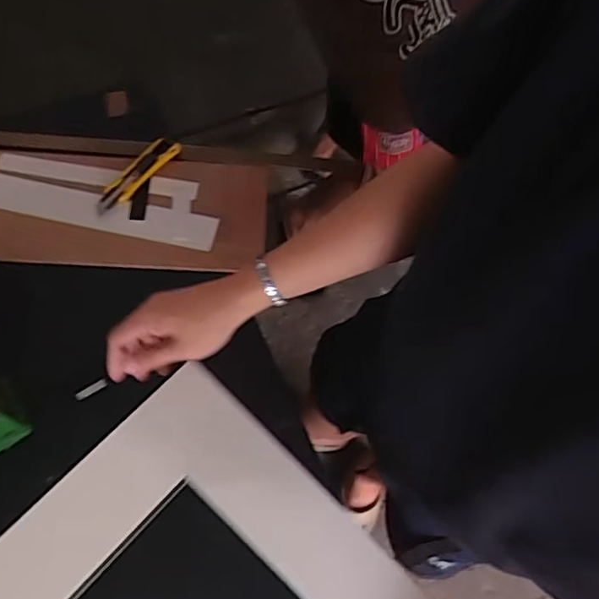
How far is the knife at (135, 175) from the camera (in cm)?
83.2
